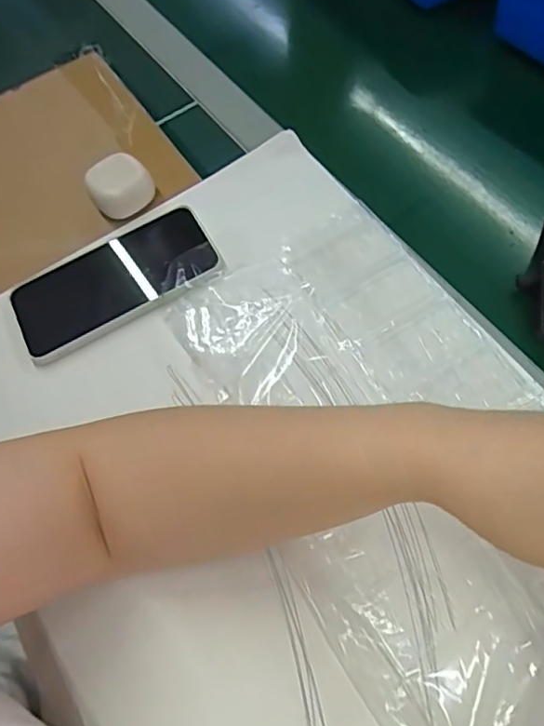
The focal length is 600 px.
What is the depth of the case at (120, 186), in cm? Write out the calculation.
Endpoints: (104, 158), (138, 214)
True span ≈ 5.4 cm
Span in the image = √((138 - 104)² + (214 - 158)²) = 66 px
Distance from the camera = focal length · true span / span in the image = 600 · 5.4 / 66 = 49.1 cm
